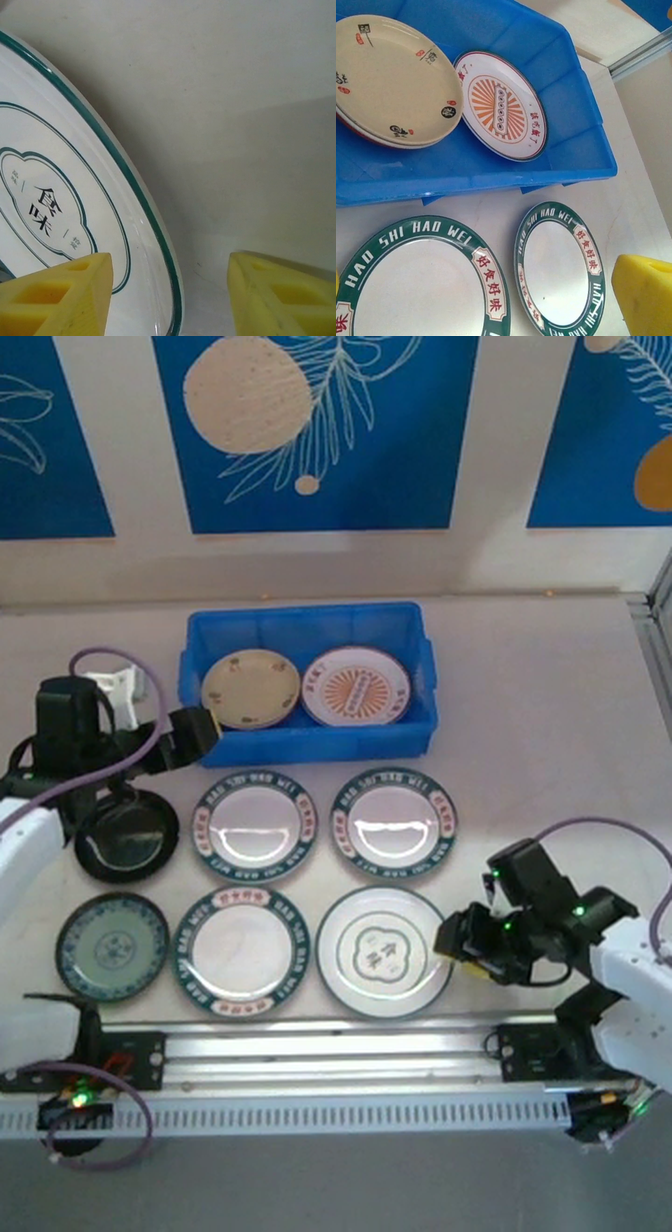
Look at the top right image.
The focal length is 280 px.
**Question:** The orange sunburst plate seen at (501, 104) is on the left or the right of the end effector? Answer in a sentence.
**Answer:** I'm going with right.

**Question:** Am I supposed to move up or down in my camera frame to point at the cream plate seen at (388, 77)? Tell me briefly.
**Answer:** Up, in the camera frame.

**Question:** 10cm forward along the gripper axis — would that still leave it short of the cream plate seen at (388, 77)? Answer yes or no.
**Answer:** yes

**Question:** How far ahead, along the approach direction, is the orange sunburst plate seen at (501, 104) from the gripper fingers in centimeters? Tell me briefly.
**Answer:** Close to 33.7cm.

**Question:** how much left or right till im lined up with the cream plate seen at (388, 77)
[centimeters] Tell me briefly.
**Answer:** 9.0cm to the left, roughly.

